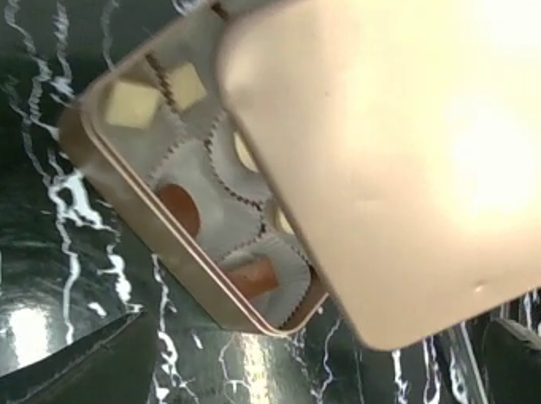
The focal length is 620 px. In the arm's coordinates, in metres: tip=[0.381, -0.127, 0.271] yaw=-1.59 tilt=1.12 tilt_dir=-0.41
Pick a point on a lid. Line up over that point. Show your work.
Lid: at (452, 105)
Spot straight below the gripper: (42, 323)
Offset right in the image ≈ 0.097 m
Offset up in the image ≈ 0.091 m
Image right, in the arm's axes = (cos(yaw), sin(yaw)) = (cos(-1.59), sin(-1.59)) = (-0.019, -1.000)
Image up, in the arm's axes = (-sin(yaw), cos(yaw)) = (1.000, -0.019)
Move = offset right × image right + offset up × image up = 0.097 × (-0.019, -1.000) + 0.091 × (1.000, -0.019) = (0.089, -0.099) m
New position = tip + move = (0.381, -0.127) + (0.089, -0.099) = (0.470, -0.226) m
Length of the move = √(0.089² + (-0.099)²) = 0.133 m
Lined up before moving (within 0.02 m)? 0.133 ≥ 0.02, so no
